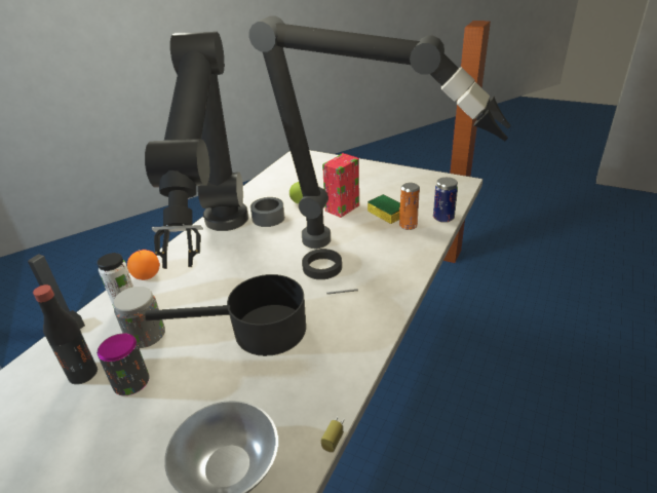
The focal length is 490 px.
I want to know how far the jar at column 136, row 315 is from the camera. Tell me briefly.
Approximately 1.05m.
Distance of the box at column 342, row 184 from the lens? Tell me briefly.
1.46m from the camera.
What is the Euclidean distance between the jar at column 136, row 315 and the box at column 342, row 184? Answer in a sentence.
I'd say 0.70m.
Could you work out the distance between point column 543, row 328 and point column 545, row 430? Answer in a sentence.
It's about 0.58m.
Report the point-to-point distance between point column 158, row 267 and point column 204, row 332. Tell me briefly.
Looks like 0.27m.
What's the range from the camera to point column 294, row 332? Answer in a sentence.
It's roughly 1.06m from the lens.
